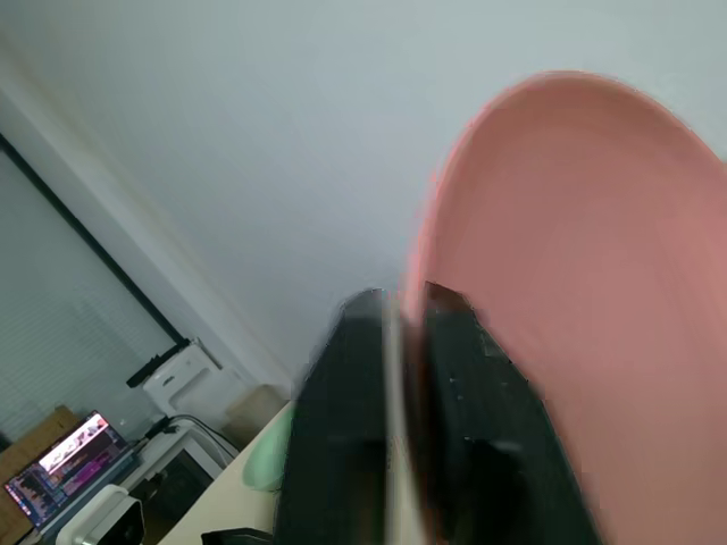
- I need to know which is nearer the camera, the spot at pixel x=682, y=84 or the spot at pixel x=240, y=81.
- The spot at pixel x=682, y=84.
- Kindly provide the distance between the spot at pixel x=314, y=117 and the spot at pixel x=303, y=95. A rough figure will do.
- 42 mm.
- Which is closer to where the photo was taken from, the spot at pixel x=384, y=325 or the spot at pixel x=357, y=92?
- The spot at pixel x=384, y=325.
